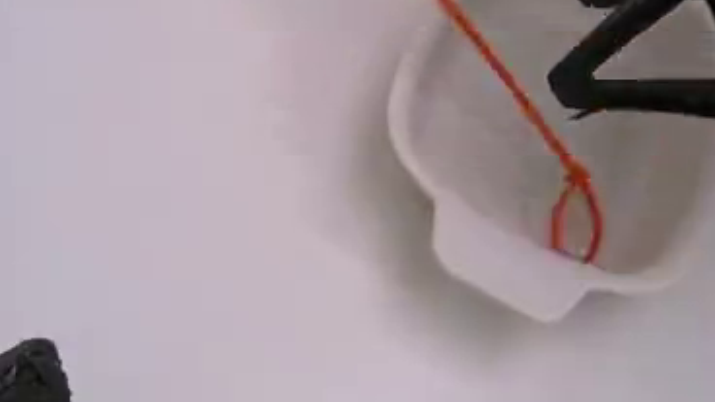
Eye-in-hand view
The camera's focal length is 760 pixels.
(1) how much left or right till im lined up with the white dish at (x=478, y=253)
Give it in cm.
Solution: It comes to 1.5 cm right.
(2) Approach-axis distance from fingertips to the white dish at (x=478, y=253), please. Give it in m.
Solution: 0.152 m forward.
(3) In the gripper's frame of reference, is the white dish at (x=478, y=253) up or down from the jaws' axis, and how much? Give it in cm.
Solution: You'd move 9.8 cm down.
